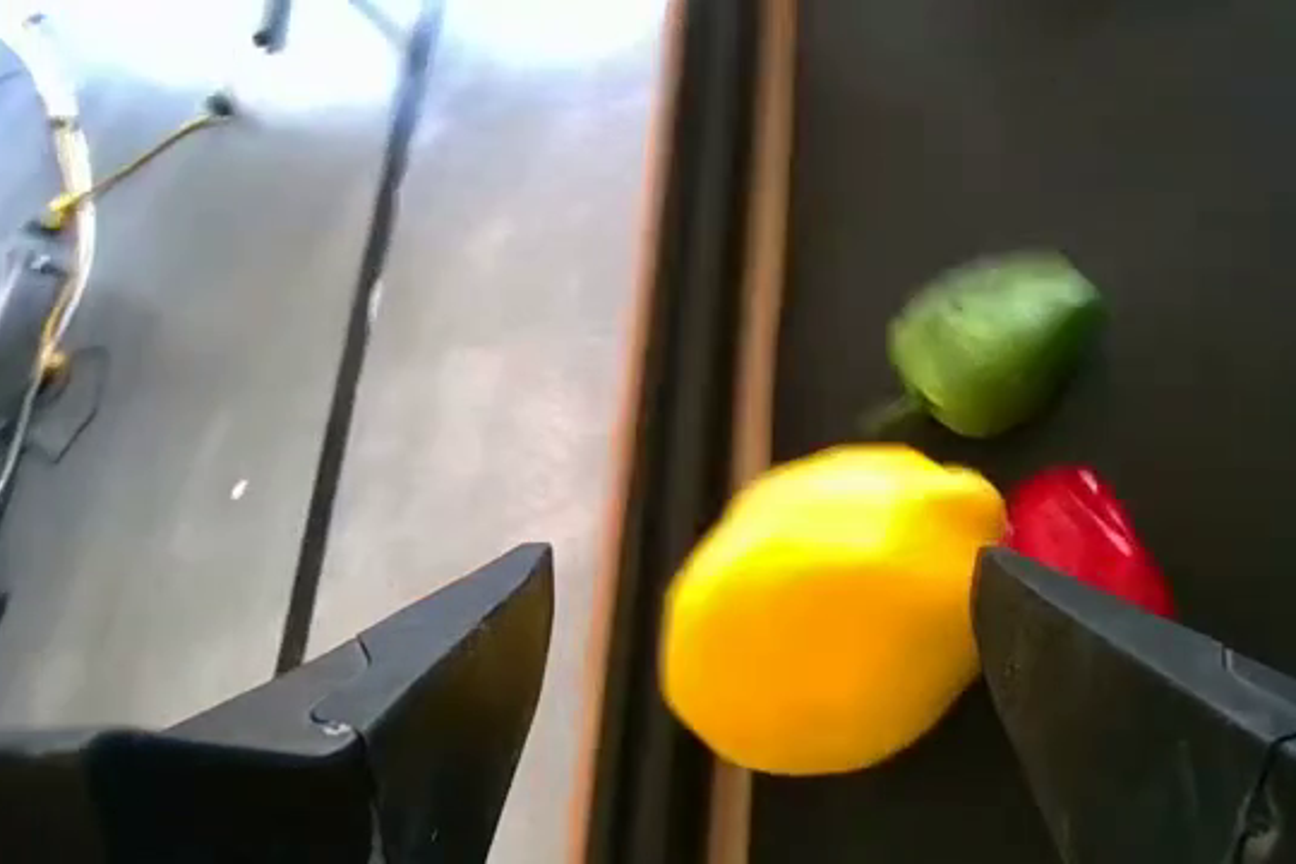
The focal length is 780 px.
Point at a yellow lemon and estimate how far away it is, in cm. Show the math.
Position in the image: (826, 610)
Opposite edges: (795, 773), (857, 446)
Size in the image = √((857 − 795)² + (773 − 446)²) = 333 px
True size ≈ 6.1 cm
Depth = focal length × true size / size in the image = 780 × 6.1 / 333 = 14.3 cm
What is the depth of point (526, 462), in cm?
129.5
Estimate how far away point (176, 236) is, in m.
2.14
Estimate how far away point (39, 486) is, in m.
2.08
